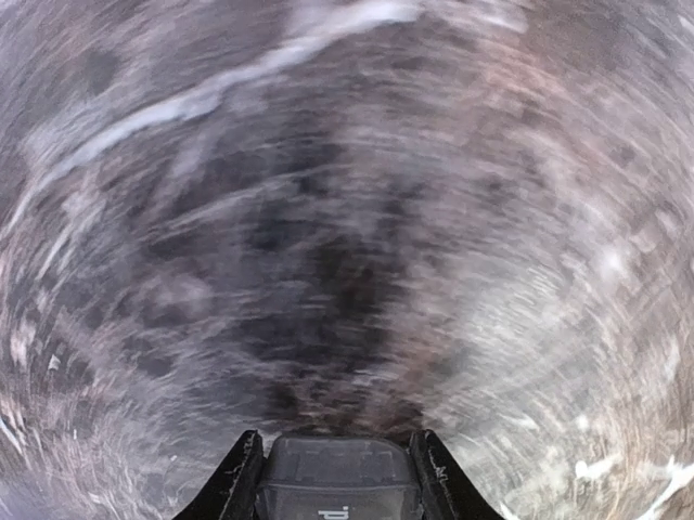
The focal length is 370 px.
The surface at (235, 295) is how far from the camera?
91 mm.
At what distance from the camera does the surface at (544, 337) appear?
86 mm.
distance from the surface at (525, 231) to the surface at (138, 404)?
126 mm.
